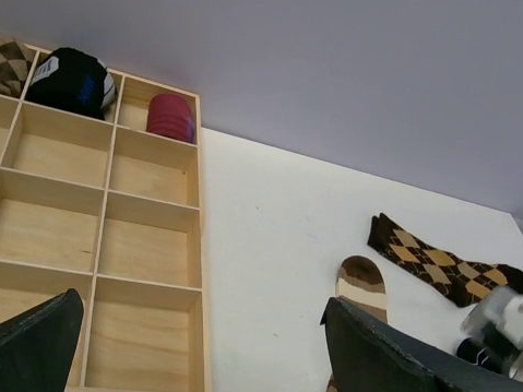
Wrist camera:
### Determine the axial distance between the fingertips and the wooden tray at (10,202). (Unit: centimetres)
25.5 centimeters

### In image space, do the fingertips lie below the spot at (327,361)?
No

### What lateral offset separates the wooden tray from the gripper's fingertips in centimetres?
Left by 22.5 centimeters

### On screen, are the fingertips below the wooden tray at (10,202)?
Yes

